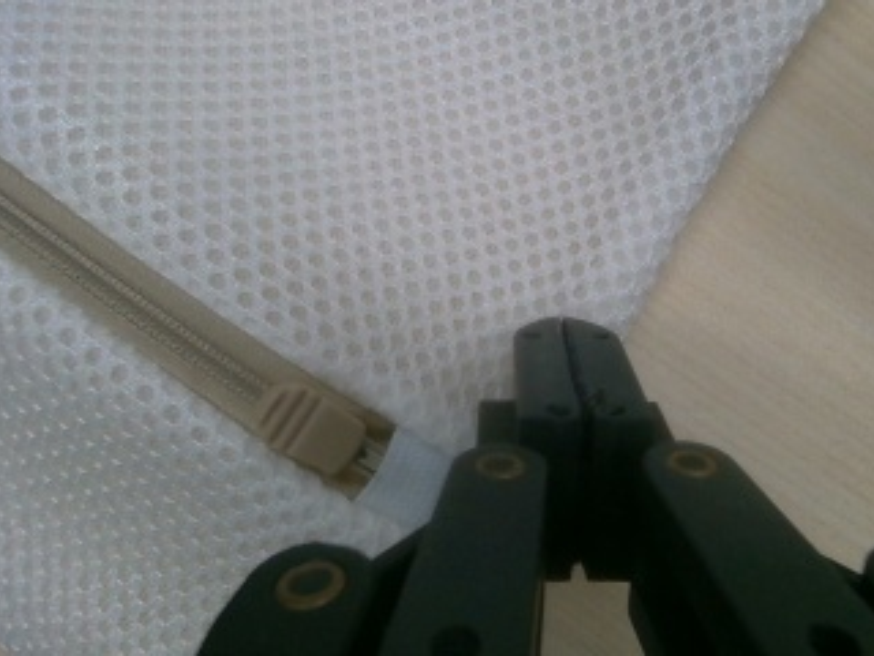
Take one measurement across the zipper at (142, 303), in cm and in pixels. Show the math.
True size ~ 1.3 cm
Endpoints: (123, 332), (162, 276)
Apparent size = sqrt((162 - 123)**2 + (332 - 276)**2) = 68 px
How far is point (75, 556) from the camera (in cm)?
10.6
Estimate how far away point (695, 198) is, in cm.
11.6
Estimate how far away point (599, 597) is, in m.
0.111
